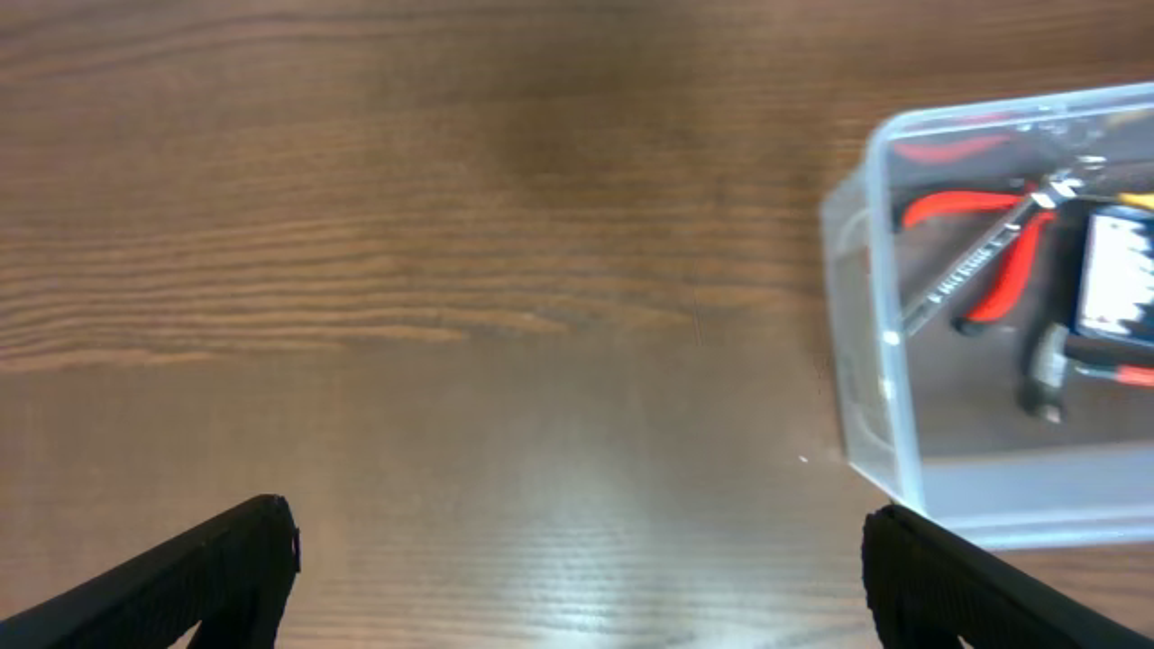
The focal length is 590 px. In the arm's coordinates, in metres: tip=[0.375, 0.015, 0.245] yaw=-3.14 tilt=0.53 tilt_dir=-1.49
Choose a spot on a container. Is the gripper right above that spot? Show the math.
Container: pixel (1023, 480)
Spot straight below the gripper: (597, 414)
Offset right in the image ≈ 0.245 m
Offset up in the image ≈ -0.034 m
Image right, in the arm's axes = (cos(yaw), sin(yaw)) = (cos(-3.14), sin(-3.14)) = (-1.000, -0.002)
Image up, in the arm's axes = (-sin(yaw), cos(yaw)) = (0.002, -1.000)
Move = offset right · image right + offset up · image up = 0.245 · (-1.000, -0.002) + (-0.034) · (0.002, -1.000) = (-0.245, 0.034) m
Goal = tip + move = (0.375, 0.015) + (-0.245, 0.034) = (0.130, 0.049) m
Length of the move = √((-0.245)² + 0.034²) = 0.247 m
Lined up (within 0.02 m)? 0.247 ≥ 0.02, so no
